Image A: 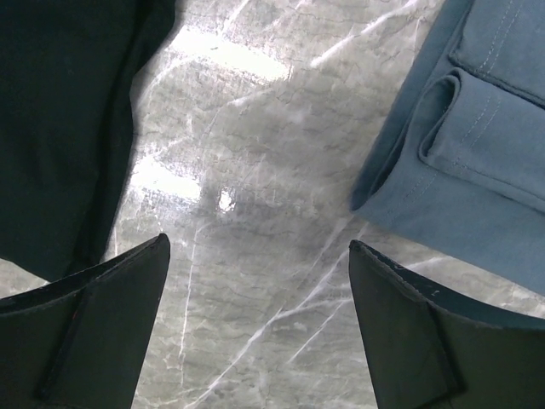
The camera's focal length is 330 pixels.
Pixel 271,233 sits 20 cm from the camera.
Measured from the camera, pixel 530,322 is 6 cm away.
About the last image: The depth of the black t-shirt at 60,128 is 15 cm.
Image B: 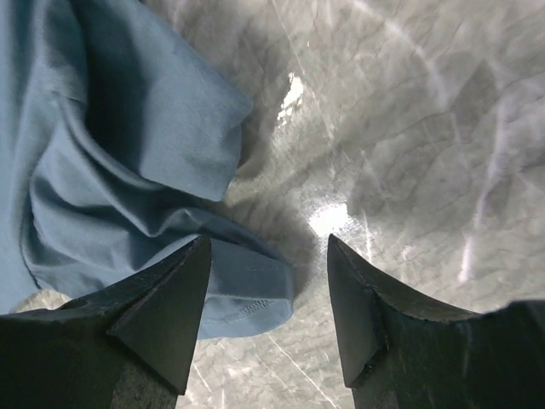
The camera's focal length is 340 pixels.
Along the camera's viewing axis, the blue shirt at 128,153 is 16 cm out.
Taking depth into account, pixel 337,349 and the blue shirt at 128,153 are 16 cm apart.
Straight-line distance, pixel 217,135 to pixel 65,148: 7 cm.
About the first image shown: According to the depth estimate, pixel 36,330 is 7 cm from the camera.
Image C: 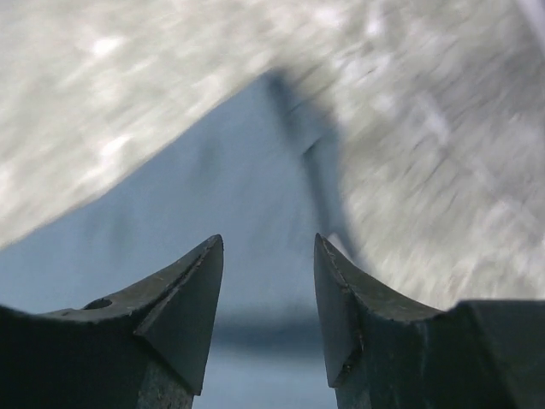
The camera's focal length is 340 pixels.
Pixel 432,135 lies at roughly 19 cm from the camera.
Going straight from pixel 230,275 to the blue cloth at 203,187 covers 7 cm.
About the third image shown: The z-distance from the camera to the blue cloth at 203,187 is 23 cm.
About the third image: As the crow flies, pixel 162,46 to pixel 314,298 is 20 cm.
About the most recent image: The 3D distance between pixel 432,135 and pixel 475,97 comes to 3 cm.
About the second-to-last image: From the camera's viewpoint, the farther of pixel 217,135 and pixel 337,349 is pixel 337,349.
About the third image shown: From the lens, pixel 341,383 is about 8 cm away.
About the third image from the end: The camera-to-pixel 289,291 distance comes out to 21 cm.
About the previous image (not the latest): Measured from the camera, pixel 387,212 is 16 cm away.
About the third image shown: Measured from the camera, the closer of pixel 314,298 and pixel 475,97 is pixel 475,97.
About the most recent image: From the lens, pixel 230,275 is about 25 cm away.
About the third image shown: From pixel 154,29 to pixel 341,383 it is 22 cm.
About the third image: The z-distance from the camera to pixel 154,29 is 21 cm.
